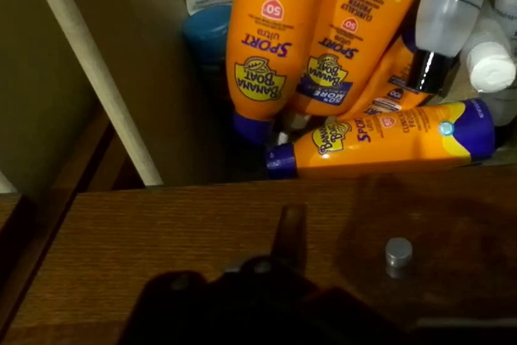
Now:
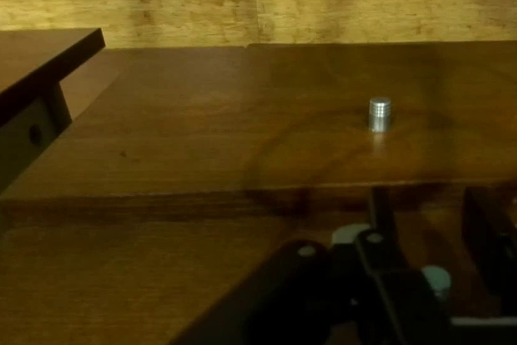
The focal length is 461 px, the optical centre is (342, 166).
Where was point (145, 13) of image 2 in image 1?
out of view
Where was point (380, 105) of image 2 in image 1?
moved
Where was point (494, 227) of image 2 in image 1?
on the gripper
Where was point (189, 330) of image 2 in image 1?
on the gripper
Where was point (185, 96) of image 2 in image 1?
out of view
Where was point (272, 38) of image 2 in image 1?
out of view
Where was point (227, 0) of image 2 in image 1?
out of view
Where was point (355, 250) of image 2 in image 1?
on the gripper
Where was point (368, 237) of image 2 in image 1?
on the gripper
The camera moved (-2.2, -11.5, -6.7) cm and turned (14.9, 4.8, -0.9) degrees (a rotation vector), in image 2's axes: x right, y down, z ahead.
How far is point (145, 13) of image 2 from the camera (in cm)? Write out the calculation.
Same point in image 1: out of view, so can't triangulate
Estimated depth ≈ 105.1 cm
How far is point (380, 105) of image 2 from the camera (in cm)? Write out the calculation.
Same point in image 1: it moved, so can't triangulate
Estimated depth ≈ 24.6 cm
